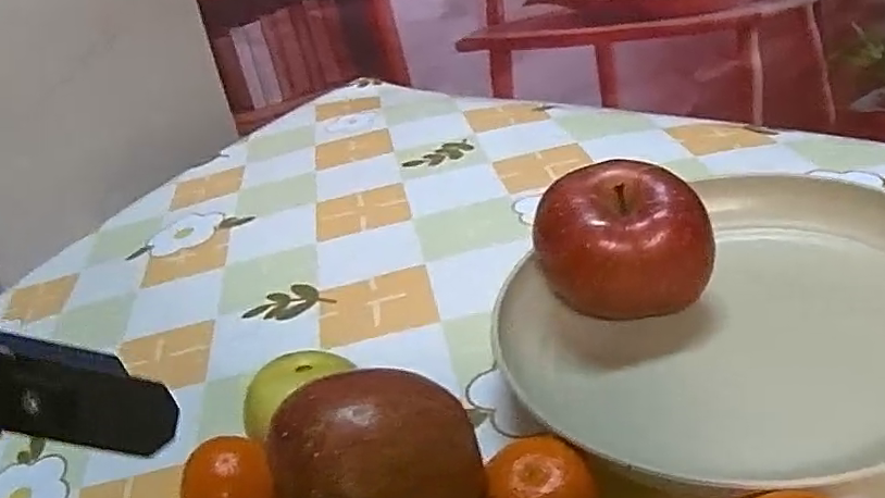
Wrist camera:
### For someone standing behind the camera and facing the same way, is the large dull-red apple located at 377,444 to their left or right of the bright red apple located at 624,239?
left

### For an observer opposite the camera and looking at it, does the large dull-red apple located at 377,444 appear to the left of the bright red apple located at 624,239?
no

